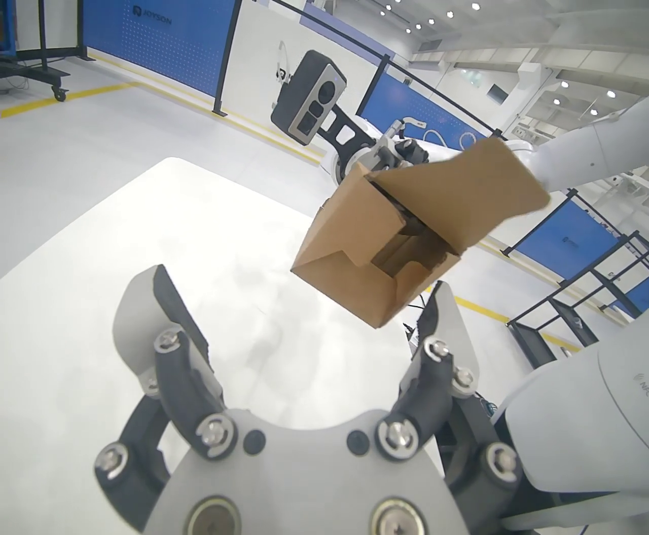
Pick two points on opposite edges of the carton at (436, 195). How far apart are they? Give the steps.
True span ≈ 12.5 cm
Endpoints: (313, 286), (505, 145)
Apparent span = √((505 − 313)² + (286 − 145)²) = 238 px
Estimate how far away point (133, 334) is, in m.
0.07
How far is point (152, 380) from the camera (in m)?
0.07
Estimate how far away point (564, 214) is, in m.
2.96
